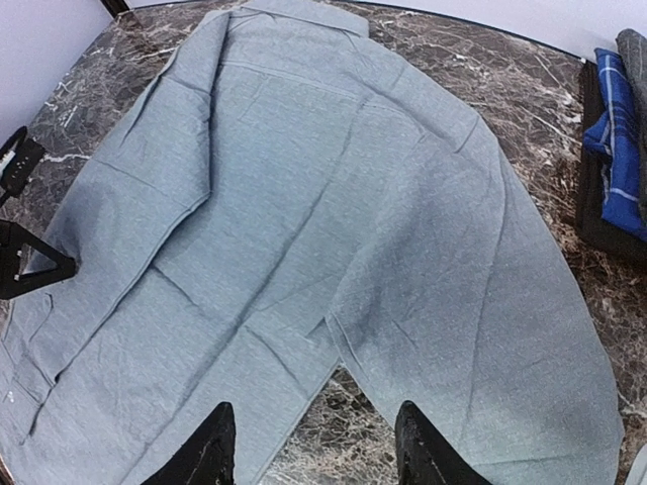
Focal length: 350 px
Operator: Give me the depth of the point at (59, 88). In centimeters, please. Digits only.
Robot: 44.0
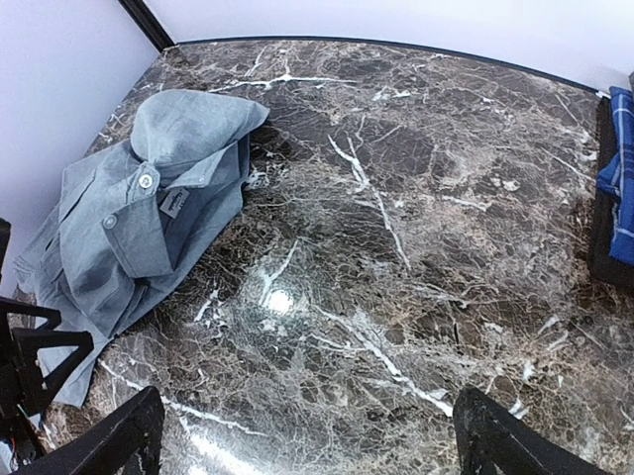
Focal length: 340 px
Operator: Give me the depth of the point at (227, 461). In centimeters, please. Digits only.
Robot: 25.2
